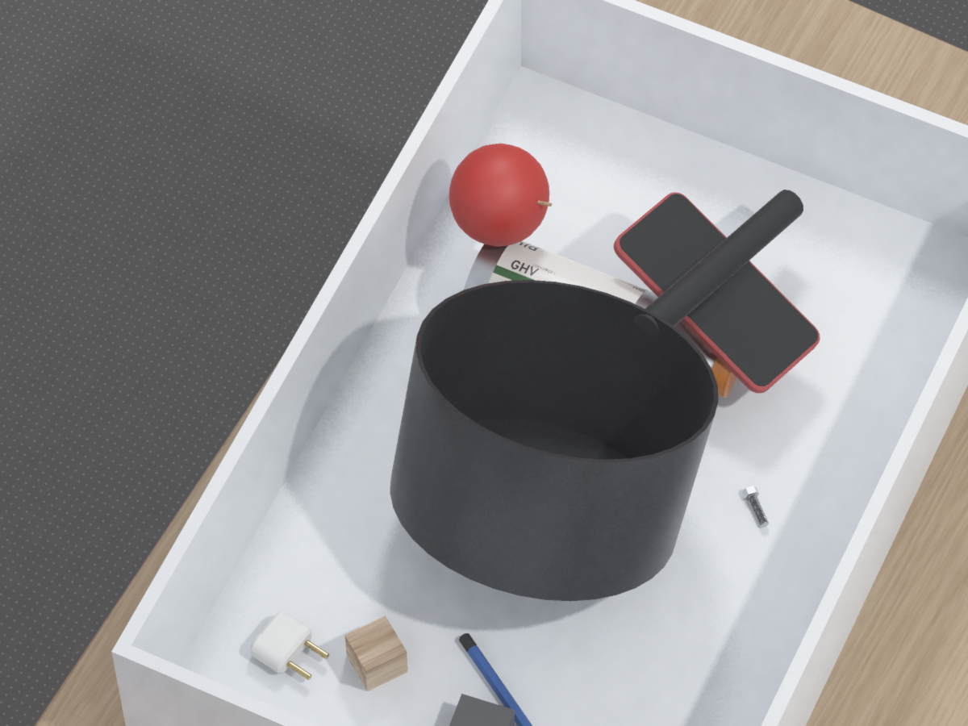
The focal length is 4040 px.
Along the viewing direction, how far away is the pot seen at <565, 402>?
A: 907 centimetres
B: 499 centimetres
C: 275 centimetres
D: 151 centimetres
C
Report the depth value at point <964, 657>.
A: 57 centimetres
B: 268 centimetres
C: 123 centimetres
B
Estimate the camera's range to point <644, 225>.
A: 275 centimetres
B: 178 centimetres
A
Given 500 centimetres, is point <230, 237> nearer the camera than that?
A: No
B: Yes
B
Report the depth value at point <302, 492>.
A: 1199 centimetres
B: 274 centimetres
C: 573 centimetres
B
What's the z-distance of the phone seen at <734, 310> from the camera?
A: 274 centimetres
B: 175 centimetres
A
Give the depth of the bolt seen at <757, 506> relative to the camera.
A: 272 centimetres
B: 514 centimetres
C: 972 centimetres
A
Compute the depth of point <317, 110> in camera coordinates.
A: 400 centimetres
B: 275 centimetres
A
